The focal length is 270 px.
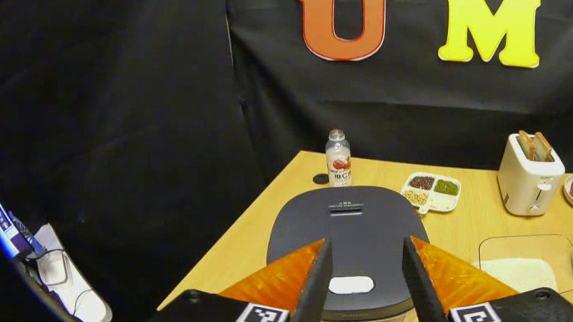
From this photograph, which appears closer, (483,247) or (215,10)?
(483,247)

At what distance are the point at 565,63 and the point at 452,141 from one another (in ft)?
1.605

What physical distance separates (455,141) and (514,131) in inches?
8.15

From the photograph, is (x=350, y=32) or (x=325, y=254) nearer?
(x=325, y=254)

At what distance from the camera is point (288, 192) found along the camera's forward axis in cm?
74.0

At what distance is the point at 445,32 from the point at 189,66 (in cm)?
81.4

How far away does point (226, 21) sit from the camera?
31.81 inches

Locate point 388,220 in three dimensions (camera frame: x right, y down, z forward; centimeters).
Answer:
(12.8, 9.2, 32.5)

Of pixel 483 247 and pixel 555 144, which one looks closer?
pixel 483 247

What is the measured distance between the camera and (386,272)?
0.247m

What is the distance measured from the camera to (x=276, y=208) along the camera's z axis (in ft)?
2.246

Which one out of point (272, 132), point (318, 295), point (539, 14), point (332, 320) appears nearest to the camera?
point (318, 295)

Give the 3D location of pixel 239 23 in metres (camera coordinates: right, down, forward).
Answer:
(-0.205, -0.528, 0.824)

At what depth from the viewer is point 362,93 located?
2.586 ft

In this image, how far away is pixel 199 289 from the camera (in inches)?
18.90

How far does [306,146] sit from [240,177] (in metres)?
0.313

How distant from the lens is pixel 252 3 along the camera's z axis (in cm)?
77.2

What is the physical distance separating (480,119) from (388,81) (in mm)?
326

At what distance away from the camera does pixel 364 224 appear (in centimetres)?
32.8

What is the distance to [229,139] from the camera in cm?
100.3

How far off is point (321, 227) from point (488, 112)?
680mm

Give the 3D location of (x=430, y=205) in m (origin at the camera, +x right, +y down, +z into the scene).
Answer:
(0.326, 0.130, 0.550)

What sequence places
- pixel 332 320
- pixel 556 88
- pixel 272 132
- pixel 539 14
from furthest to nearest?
pixel 272 132, pixel 556 88, pixel 539 14, pixel 332 320
